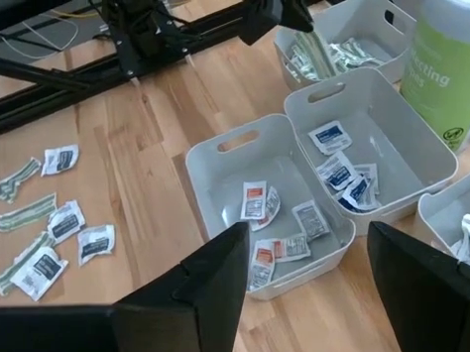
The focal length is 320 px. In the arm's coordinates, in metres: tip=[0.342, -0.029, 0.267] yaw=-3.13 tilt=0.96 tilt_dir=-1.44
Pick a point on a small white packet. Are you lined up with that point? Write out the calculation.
Small white packet: at (330, 138)
Spot straight below the gripper: (339, 340)
Error right in the image ≈ 0.013 m (measured parallel to the ground, though from here the point appears left of the landing spot)
Error up in the image ≈ 0.265 m
Image right, in the arm's axes = (cos(yaw), sin(yaw)) = (cos(-3.13), sin(-3.13)) = (-1.000, -0.012)
Image up, in the arm's axes = (-sin(yaw), cos(yaw)) = (0.012, -1.000)
Move = error right × image right + error up × image up = 0.013 × (-1.000, -0.012) + 0.265 × (0.012, -1.000) = (-0.010, -0.265) m
New position = tip + move = (0.342, -0.029) + (-0.010, -0.265) = (0.332, -0.294) m
Distance to move = √((-0.010)² + (-0.265)²) = 0.265 m
Lined up (within 0.02 m)? 0.265 ≥ 0.02, so no
